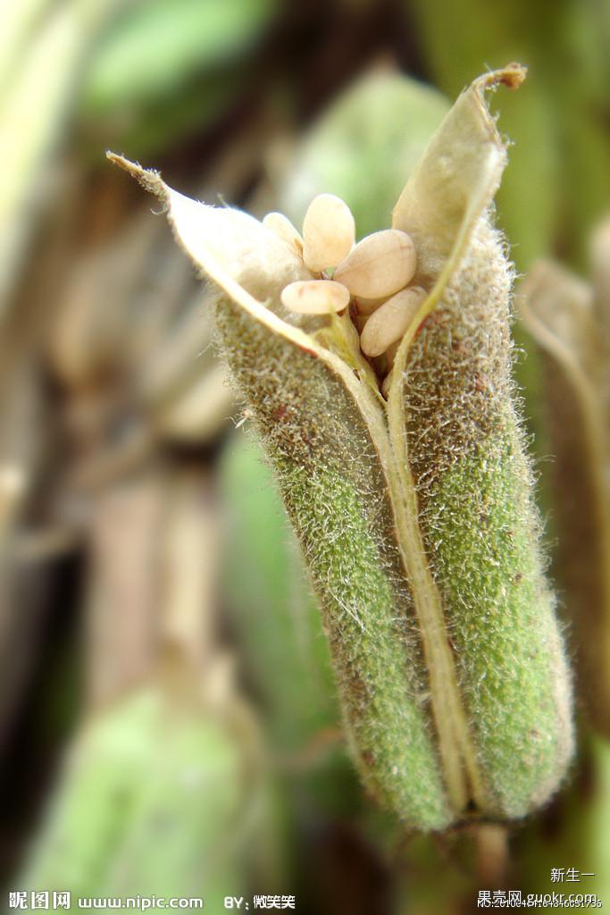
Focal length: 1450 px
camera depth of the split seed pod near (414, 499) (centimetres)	5.5
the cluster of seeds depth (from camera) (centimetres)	5.2
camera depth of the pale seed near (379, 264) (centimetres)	5.2
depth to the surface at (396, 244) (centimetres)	5.2
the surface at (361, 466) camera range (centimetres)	5.5
